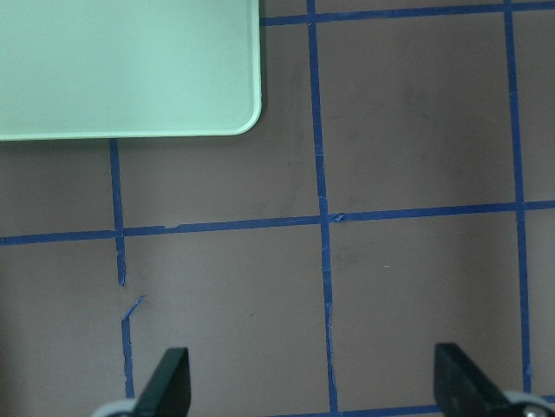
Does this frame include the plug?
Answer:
nope
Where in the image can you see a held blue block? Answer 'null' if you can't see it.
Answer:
null
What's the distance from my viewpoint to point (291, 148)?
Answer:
48.1cm
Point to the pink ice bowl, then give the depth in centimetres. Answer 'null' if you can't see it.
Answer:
null
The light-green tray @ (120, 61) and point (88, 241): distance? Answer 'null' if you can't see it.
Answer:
21.5cm
